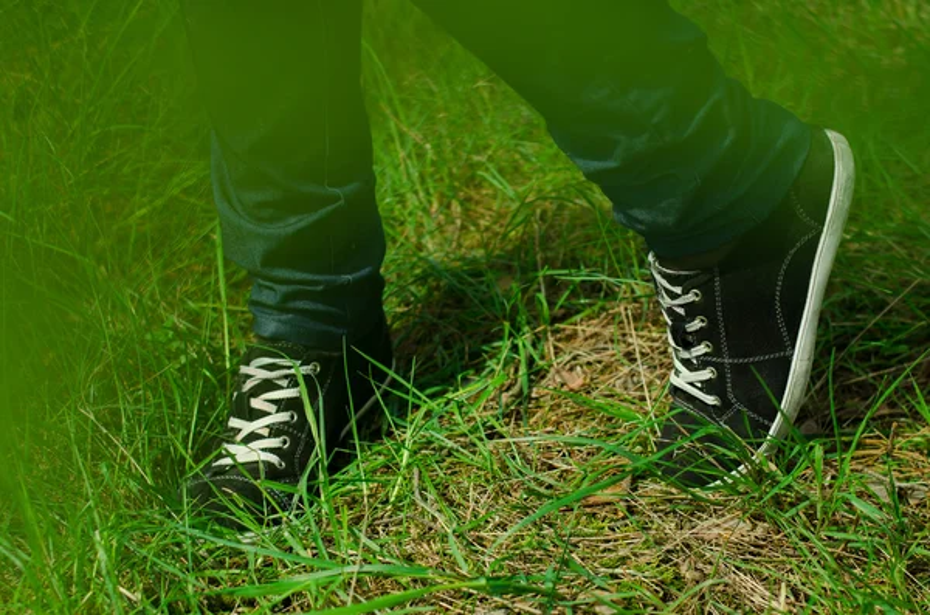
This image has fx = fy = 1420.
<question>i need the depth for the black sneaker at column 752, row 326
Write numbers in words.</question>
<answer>thirty-seven inches</answer>
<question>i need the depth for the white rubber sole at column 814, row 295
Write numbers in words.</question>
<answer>thirty-six inches</answer>
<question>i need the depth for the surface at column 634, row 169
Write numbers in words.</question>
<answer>thirty-three inches</answer>
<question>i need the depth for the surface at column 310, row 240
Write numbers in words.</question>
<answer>thirty-seven inches</answer>
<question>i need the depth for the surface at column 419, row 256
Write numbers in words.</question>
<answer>forty-six inches</answer>
